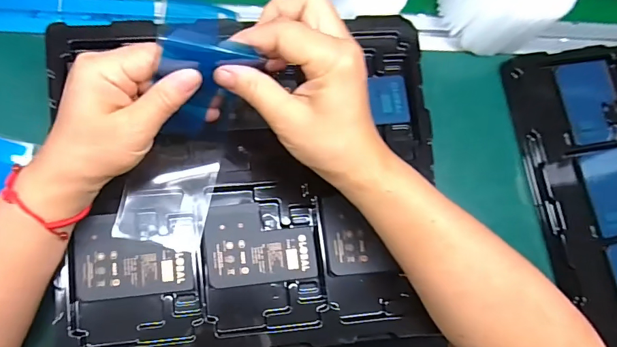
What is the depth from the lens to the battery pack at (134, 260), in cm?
31.9
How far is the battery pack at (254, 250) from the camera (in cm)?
33.3
